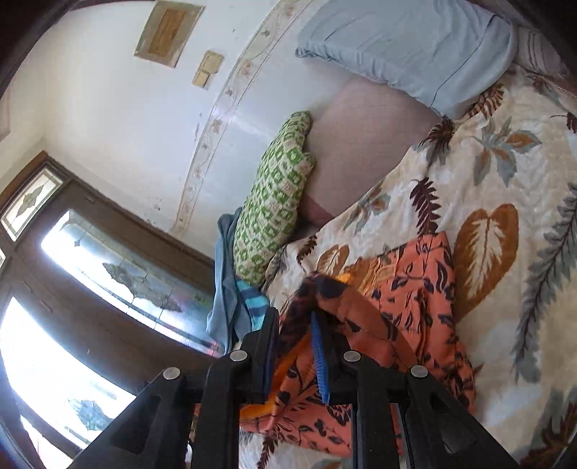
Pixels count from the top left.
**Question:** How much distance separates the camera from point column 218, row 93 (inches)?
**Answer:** approx. 27.9 inches

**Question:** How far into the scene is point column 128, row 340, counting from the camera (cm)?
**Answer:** approx. 89.3 centimeters

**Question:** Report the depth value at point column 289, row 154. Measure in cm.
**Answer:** approx. 55.2 centimeters

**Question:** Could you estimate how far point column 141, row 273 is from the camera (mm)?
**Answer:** approx. 1124 millimeters

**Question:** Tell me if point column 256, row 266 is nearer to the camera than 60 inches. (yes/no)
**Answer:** yes

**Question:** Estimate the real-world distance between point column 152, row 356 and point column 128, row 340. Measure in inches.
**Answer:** approx. 6.3 inches

